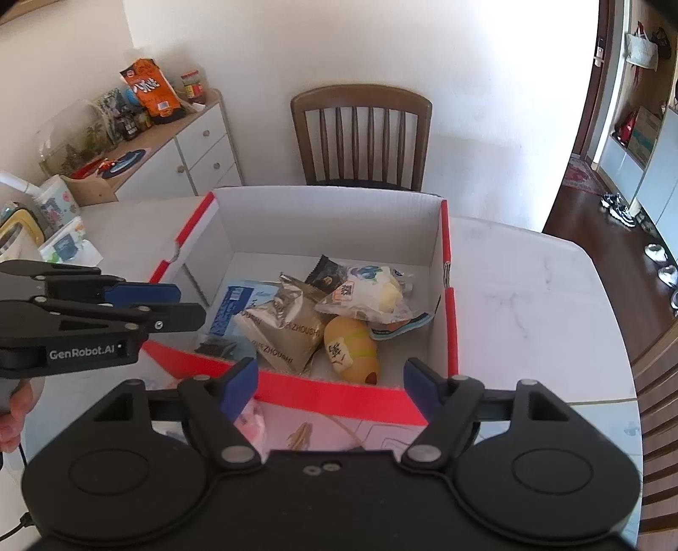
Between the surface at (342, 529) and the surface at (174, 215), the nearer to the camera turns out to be the surface at (342, 529).
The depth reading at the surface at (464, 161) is 100.8 cm.
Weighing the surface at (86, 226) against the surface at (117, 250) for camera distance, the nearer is the surface at (117, 250).
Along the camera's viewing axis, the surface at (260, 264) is 42.8 cm out.
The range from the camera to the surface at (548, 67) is 63.0 cm.
